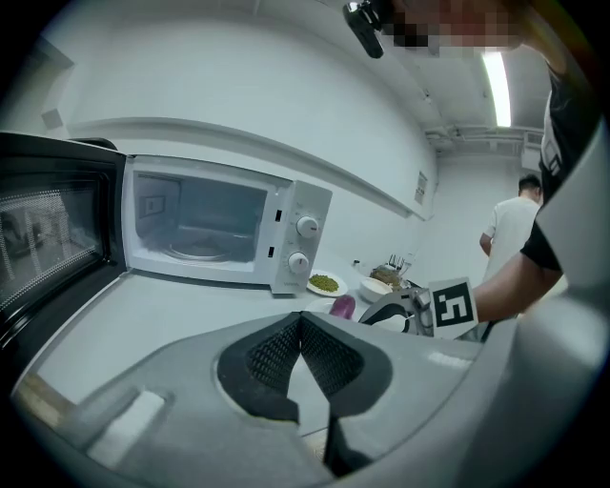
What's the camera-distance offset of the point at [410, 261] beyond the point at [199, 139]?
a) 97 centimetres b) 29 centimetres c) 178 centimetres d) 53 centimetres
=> c
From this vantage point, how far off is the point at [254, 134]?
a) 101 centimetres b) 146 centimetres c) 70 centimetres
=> a
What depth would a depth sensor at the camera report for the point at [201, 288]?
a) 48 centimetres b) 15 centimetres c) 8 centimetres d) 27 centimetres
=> d
